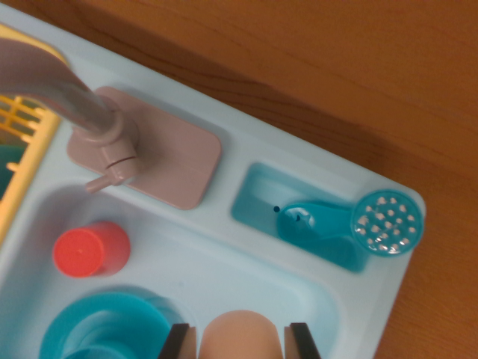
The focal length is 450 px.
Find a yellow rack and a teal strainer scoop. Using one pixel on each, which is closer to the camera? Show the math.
Yellow rack: pixel (22, 126), depth ~ 31.6 cm
Teal strainer scoop: pixel (358, 224), depth ~ 27.8 cm
Comparison: 27.8 < 31.6
Closer to the camera: teal strainer scoop
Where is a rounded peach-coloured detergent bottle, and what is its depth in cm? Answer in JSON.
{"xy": [240, 336], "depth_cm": 14.7}
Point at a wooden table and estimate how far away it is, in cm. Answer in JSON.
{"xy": [336, 60], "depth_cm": 39.7}
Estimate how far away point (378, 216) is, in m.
0.269
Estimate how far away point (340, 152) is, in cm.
39.4
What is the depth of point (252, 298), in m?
0.343
